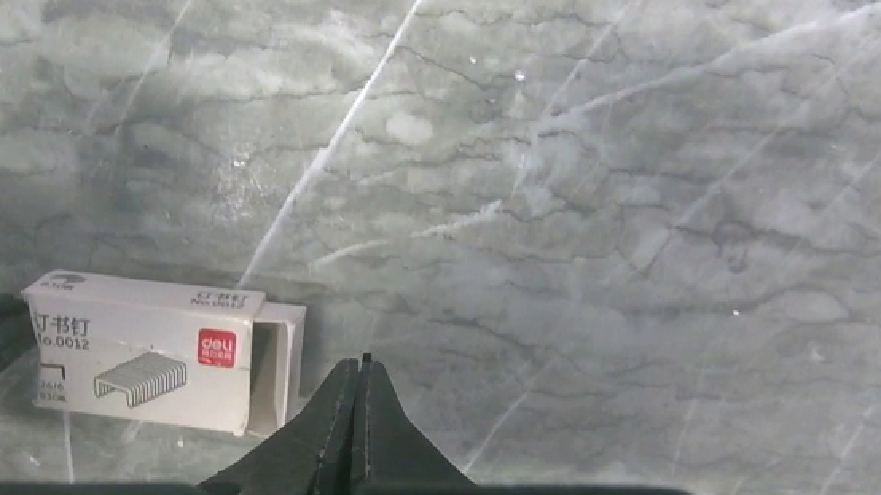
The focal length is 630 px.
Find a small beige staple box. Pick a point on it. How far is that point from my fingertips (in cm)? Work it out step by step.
Where the fingertips would meet: pixel (360, 374), depth ≈ 14.9 cm
Small beige staple box: pixel (171, 354), depth ≈ 14.2 cm
Forward = object depth - fingertip depth = 14.2 - 14.9 = -0.7 cm
Right of the fingertips ≈ -4.3 cm
Down from the fingertips ≈ -0.5 cm
Straight-line distance = sqrt(forward^2 + right^2 + down^2) = sqrt((-0.7)^2 + (-4.3)^2 + (-0.5)^2) = 4.4 cm
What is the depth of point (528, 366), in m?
0.16
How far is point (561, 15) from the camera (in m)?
0.12
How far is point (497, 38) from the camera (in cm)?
12.8
